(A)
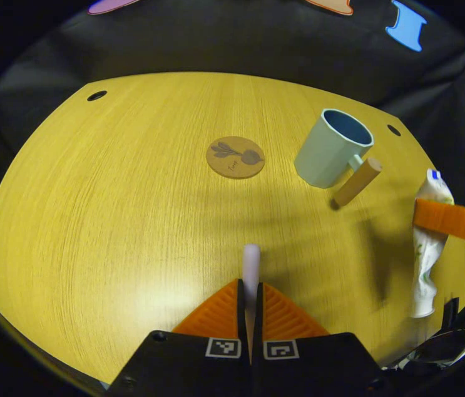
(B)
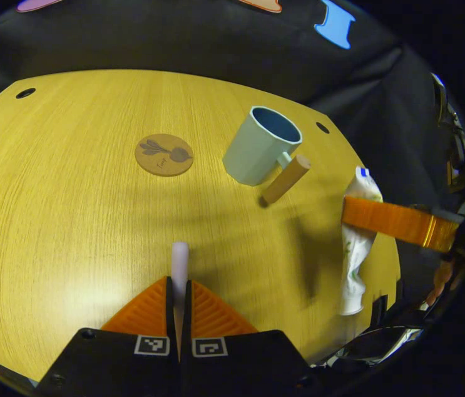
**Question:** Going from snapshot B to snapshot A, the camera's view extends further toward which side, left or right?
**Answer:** left

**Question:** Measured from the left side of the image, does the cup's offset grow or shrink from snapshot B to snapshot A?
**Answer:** grow

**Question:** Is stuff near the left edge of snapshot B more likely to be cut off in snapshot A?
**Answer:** no

